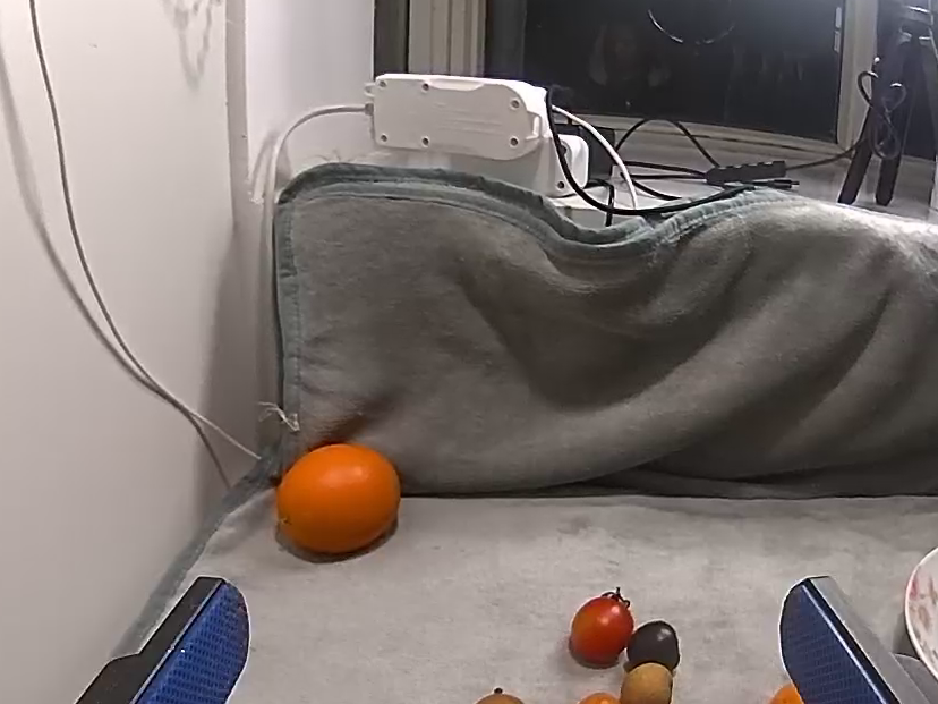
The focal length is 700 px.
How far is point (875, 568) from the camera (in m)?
0.388
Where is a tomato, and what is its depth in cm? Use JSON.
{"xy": [599, 626], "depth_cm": 32.8}
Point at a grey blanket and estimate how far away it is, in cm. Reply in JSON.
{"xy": [776, 345], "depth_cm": 42.3}
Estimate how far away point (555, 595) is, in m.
0.376
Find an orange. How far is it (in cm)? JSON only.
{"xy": [342, 493], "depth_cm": 38.8}
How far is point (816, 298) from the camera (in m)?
0.416
